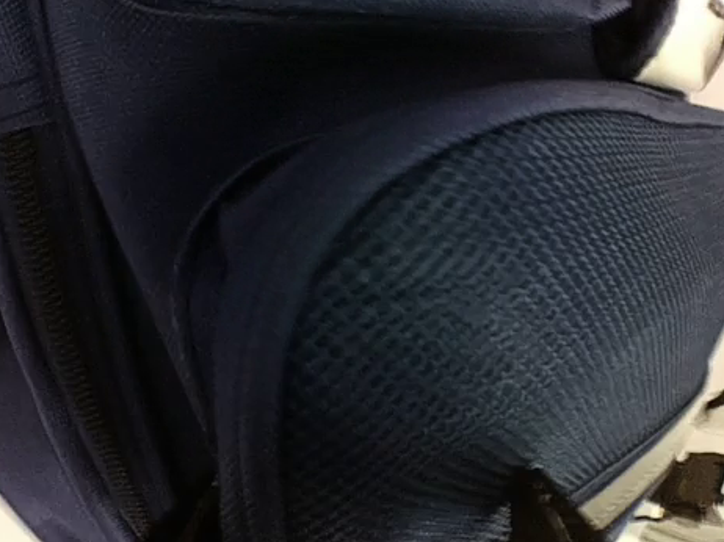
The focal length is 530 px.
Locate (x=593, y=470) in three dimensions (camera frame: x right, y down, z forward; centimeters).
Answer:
(5.3, 4.8, 11.2)

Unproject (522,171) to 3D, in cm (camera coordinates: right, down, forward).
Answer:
(2.6, -1.6, 8.3)

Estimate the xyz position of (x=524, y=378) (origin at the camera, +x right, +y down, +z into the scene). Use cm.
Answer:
(2.9, 1.9, 9.1)

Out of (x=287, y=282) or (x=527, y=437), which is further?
(x=527, y=437)

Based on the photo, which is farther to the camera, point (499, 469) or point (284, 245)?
point (499, 469)

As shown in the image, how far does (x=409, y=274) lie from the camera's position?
7.5 centimetres

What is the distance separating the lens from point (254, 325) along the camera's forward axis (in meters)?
0.067

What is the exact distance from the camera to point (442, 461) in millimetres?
84

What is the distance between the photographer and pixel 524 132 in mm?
82

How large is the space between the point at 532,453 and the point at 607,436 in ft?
0.097

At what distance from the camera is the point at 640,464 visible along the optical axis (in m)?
0.134

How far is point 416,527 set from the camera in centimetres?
8.4

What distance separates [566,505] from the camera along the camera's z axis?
7.8 cm

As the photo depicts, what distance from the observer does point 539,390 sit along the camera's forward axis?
0.094m

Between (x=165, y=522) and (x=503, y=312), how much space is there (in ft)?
0.212

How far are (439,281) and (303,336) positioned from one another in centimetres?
2.2

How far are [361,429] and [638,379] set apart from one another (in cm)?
7.9

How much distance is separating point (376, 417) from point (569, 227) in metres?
0.048

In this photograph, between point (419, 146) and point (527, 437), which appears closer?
point (419, 146)

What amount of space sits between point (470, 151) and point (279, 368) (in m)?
0.042

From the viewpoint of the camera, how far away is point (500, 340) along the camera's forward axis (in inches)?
3.38
